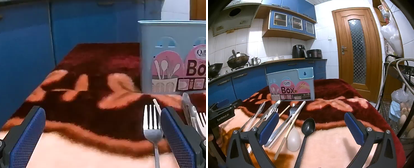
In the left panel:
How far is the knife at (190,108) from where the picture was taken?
The knife at (190,108) sits about 21.2 cm away.
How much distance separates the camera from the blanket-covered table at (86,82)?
33.3 cm, roughly.
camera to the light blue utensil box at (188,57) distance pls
24.0 cm or so.
